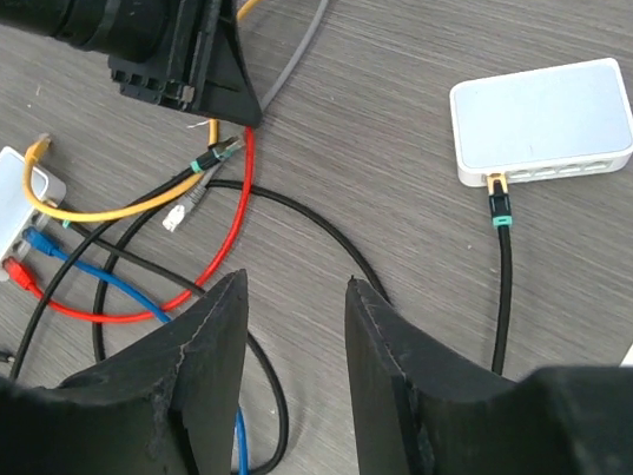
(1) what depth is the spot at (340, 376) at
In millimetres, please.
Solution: 348
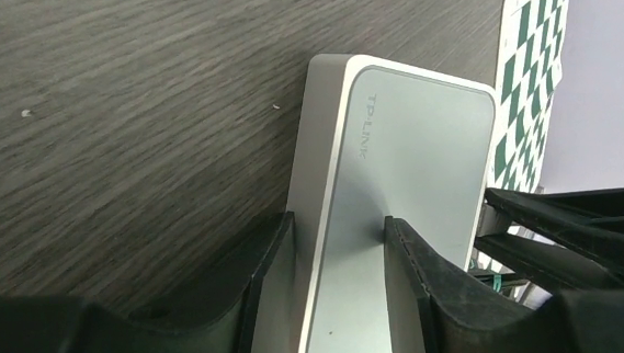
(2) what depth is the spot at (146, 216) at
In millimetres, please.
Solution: 114
